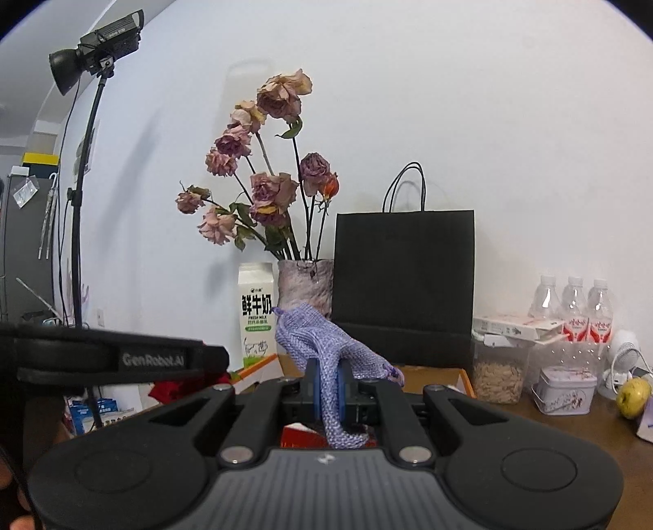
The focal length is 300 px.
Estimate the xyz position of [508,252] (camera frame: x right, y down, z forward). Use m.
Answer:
(0.348, -0.081, 0.509)

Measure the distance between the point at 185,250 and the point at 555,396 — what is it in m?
1.018

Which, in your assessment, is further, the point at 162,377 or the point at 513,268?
the point at 513,268

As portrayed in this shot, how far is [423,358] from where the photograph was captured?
0.486 m

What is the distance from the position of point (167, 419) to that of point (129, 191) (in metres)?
1.349

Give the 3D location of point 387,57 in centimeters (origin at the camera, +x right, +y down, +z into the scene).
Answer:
(14.4, -57.0, 55.4)

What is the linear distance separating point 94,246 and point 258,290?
129.8cm

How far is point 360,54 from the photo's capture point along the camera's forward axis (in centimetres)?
58.1

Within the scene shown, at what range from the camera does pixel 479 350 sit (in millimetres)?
460

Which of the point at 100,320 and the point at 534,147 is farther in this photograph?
the point at 100,320

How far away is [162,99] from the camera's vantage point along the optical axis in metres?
0.927

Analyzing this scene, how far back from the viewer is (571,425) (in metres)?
0.324

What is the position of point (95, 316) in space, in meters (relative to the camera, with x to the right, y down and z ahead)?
(-1.253, 0.121, 1.283)

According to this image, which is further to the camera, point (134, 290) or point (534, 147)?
point (134, 290)

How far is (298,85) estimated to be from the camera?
360 millimetres

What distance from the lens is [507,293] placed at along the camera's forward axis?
517 mm

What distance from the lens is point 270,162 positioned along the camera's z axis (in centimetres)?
71.7

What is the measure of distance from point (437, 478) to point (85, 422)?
5.334ft

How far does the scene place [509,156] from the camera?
48.0 cm

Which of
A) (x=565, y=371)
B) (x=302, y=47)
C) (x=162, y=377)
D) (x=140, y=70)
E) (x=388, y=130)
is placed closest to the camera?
(x=162, y=377)

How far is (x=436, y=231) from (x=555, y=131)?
0.377 m

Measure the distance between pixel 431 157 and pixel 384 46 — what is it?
1.110ft

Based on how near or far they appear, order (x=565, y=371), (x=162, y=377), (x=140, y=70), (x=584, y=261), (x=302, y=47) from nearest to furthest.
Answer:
(x=162, y=377)
(x=565, y=371)
(x=584, y=261)
(x=302, y=47)
(x=140, y=70)
